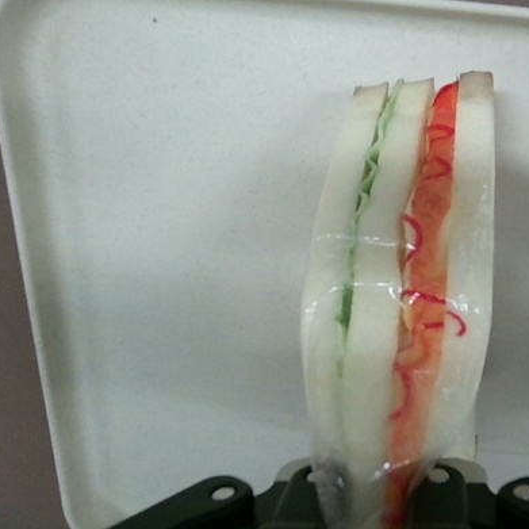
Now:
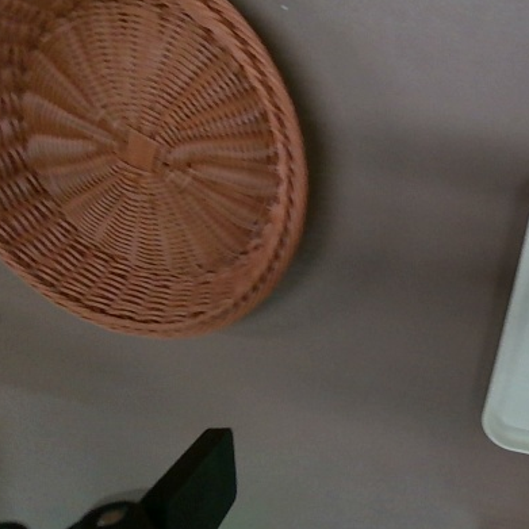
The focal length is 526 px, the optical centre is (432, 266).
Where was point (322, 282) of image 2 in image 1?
out of view
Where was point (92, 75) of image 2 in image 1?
out of view
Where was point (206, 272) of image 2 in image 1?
out of view
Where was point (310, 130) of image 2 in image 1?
out of view
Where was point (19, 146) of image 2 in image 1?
out of view
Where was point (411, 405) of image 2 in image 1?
out of view
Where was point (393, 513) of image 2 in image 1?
out of view
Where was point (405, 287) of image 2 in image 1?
out of view
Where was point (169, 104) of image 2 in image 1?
out of view
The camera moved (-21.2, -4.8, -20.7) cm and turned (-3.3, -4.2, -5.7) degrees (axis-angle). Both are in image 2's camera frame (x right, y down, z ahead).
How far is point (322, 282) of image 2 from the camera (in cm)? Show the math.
Match in image 1: out of view, so can't triangulate
Depth by eye ≈ 45.8 cm
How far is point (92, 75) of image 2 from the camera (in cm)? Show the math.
Match in image 1: out of view, so can't triangulate
Depth by eye ≈ 40.3 cm
